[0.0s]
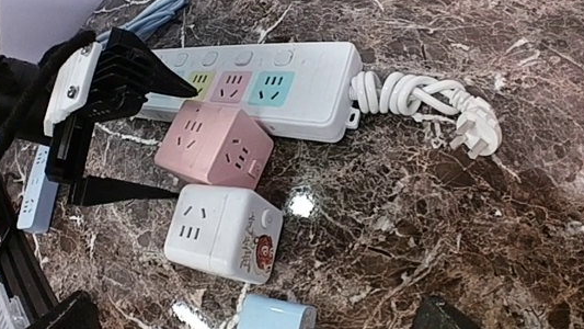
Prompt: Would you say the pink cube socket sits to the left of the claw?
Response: Yes

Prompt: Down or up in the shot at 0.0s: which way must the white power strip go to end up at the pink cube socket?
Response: Down

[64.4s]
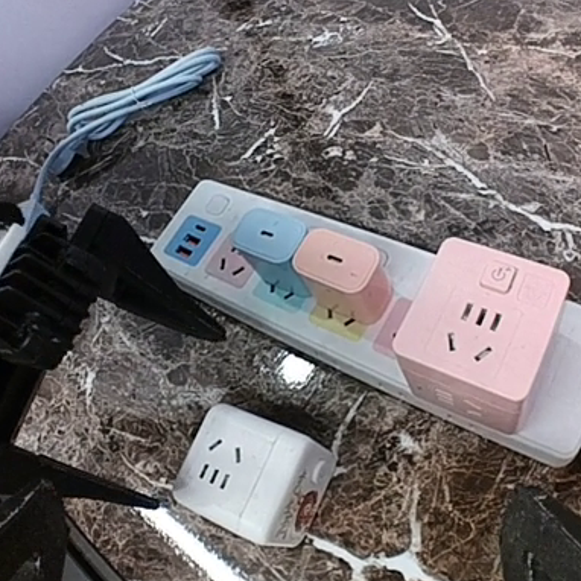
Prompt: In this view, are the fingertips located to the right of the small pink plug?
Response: No

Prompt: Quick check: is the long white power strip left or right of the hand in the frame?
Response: Left

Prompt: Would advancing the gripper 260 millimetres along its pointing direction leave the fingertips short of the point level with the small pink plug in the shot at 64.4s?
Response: No

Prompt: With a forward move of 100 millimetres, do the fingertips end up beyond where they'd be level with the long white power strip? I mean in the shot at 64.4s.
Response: No

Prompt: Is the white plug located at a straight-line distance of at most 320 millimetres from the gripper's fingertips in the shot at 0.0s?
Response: Yes

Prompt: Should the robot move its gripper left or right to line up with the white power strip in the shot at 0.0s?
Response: Right

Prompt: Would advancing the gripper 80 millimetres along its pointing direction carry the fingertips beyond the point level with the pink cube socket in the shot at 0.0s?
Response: No

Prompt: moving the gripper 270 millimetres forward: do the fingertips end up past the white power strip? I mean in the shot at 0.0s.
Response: Yes

